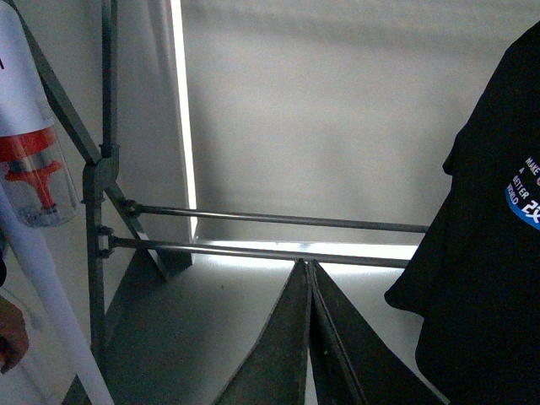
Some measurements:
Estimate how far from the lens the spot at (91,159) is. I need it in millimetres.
I'd estimate 847 mm.

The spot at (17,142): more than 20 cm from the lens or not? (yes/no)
yes

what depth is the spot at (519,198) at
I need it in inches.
Roughly 21.8 in from the viewpoint.

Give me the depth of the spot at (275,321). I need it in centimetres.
About 7.2 cm.

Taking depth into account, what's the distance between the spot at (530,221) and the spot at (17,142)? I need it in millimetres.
Approximately 784 mm.

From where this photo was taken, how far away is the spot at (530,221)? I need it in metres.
0.533 m from the camera.

